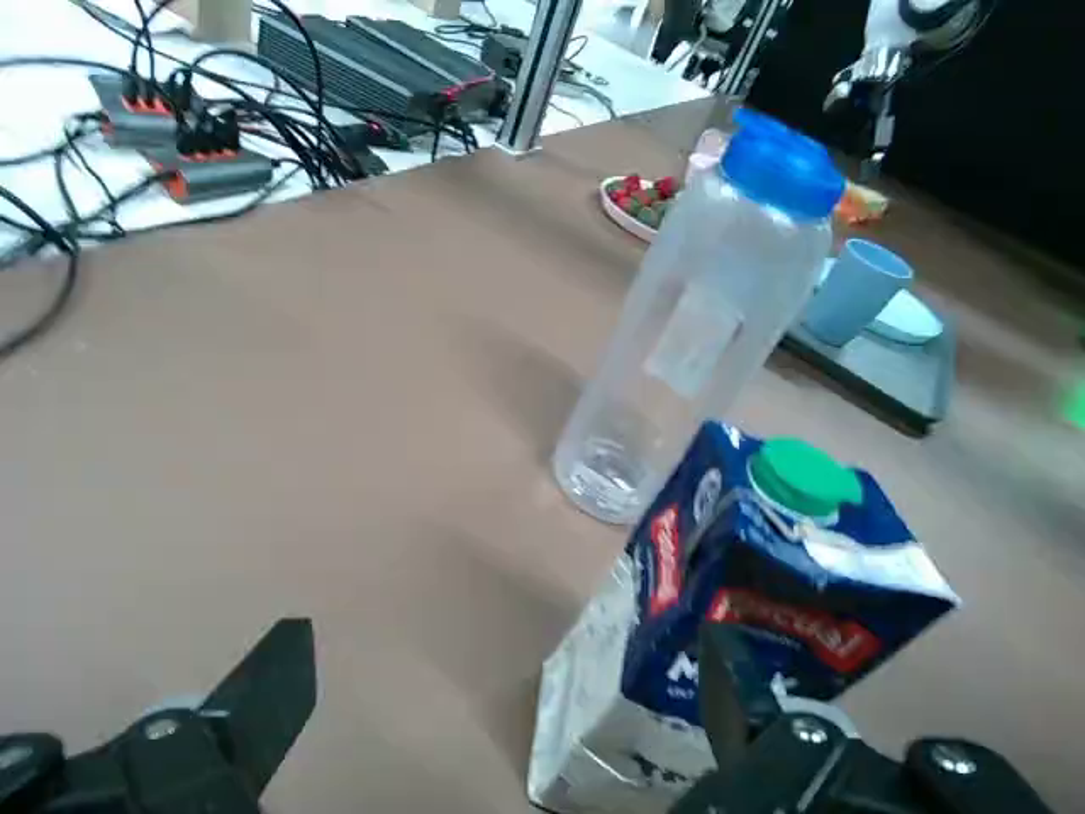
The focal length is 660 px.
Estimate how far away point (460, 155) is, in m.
0.847
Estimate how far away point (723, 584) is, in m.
0.193
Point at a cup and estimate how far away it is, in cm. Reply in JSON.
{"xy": [868, 275], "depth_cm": 70.3}
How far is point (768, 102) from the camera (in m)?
1.745
